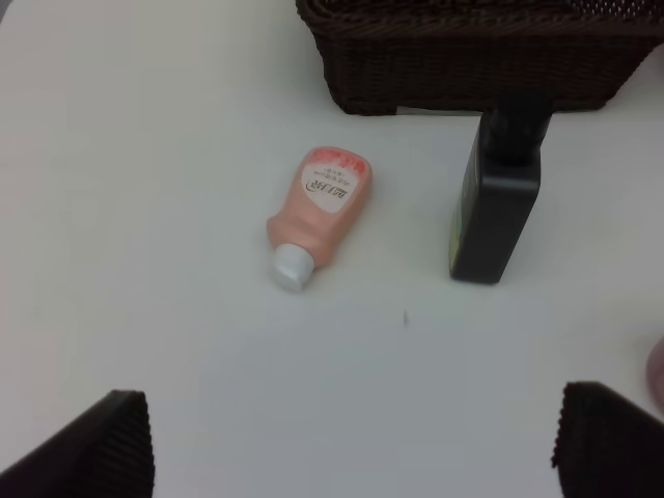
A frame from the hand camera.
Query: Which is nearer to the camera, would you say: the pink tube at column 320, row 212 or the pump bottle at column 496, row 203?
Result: The closer one is the pump bottle.
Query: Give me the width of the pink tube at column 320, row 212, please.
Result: My estimate is 0.048 metres.
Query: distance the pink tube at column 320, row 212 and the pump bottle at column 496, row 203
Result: The distance is about 0.124 metres.
